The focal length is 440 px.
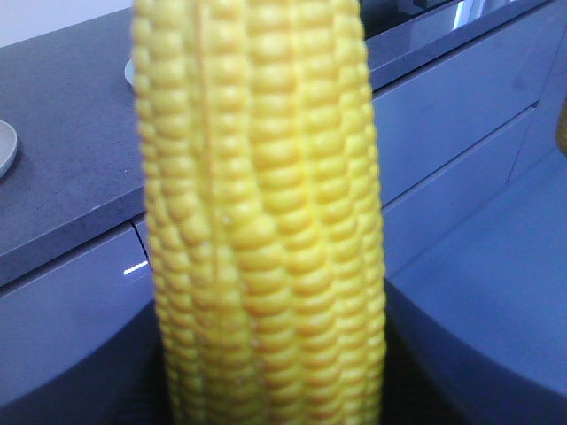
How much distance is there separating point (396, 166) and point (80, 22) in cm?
77.0

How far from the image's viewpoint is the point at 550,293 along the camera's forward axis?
1.302m

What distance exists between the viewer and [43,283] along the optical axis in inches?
21.28

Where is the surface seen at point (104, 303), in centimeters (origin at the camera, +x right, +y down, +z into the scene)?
(-23.5, 15.1, 61.6)

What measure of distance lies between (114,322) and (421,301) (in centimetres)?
97.0

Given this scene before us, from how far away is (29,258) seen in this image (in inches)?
19.83

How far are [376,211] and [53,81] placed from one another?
2.670 ft

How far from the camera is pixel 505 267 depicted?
138.1cm

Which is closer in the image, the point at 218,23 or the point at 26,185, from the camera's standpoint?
the point at 218,23

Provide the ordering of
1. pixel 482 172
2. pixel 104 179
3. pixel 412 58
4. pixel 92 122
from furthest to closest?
pixel 482 172 > pixel 412 58 > pixel 92 122 > pixel 104 179

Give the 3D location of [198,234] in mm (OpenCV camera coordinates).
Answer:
(-13, 7, 75)

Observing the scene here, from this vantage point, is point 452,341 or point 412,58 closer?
point 452,341

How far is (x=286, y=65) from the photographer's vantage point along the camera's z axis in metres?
0.069

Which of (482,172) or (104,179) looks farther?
(482,172)

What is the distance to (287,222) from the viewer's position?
0.074m

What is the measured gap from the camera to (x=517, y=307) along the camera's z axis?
1281 mm

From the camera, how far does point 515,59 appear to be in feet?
3.313

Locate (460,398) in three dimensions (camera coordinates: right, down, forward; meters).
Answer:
(0.027, 0.030, 0.064)

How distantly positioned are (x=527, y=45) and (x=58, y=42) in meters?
1.031

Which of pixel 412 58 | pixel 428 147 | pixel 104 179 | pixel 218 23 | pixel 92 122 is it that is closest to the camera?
pixel 218 23

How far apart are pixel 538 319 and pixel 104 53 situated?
1297 mm

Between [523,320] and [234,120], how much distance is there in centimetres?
142.6

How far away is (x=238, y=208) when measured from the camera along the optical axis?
0.072 meters
